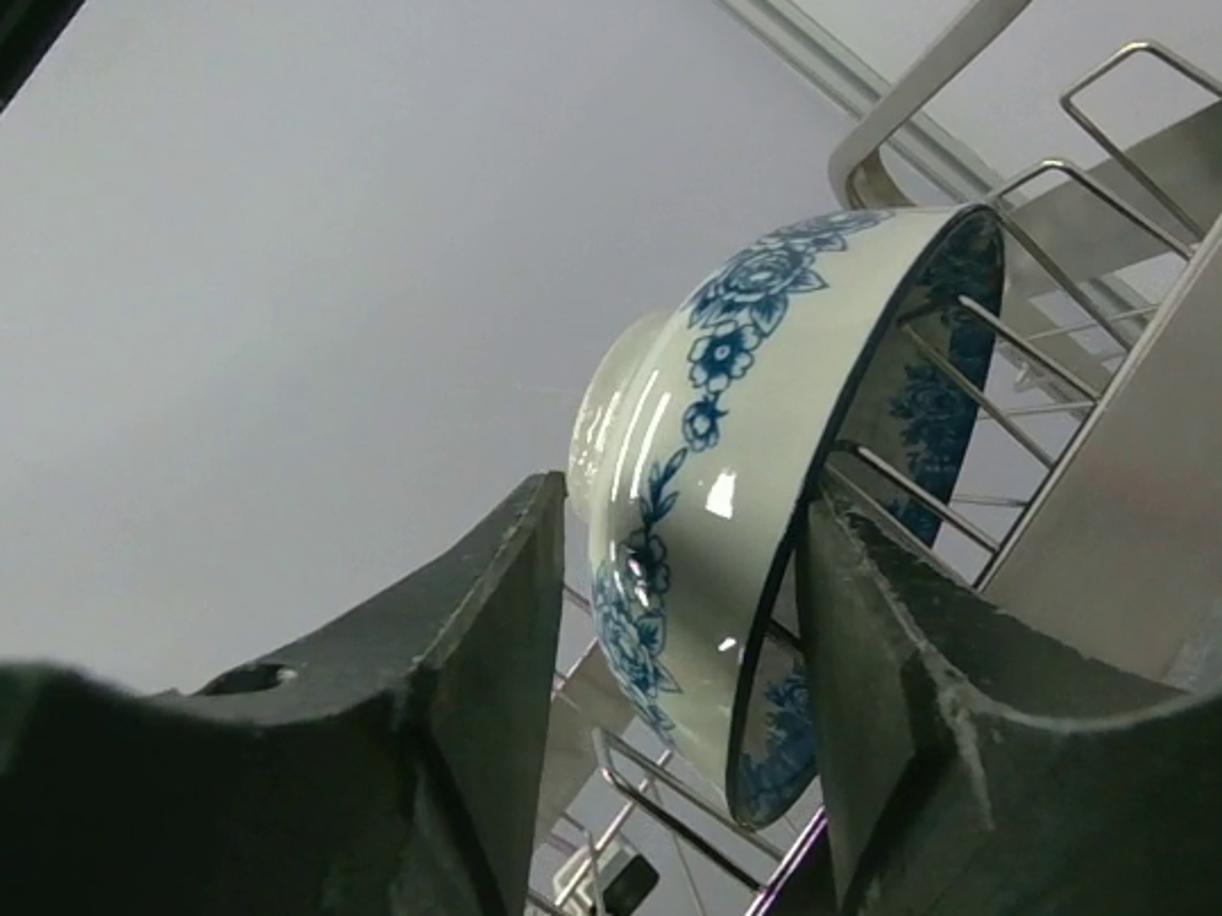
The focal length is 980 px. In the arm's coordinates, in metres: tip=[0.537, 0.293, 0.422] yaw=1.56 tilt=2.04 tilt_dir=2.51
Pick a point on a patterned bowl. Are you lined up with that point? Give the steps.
Patterned bowl: at (762, 375)
Where the gripper would land if lowered straight down: (678, 489)
Offset right in the image ≈ 0.022 m
Offset up in the image ≈ -0.009 m (as if seen from straight overhead; perspective puts the point's pixel above the landing spot)
Image right, in the arm's axes = (cos(yaw), sin(yaw)) = (cos(1.56), sin(1.56)) = (0.011, 1.000)
Image up, in the arm's axes = (-sin(yaw), cos(yaw)) = (-1.000, 0.011)
Move = offset right × image right + offset up × image up = 0.022 × (0.011, 1.000) + (-0.009) × (-1.000, 0.011) = (0.009, 0.022) m
Target = tip + move = (0.537, 0.293) + (0.009, 0.022) = (0.546, 0.315) m
Length of the move = √(0.009² + 0.022²) = 0.024 m
Lined up (within 0.02 m)? 0.024 ≥ 0.02, so no
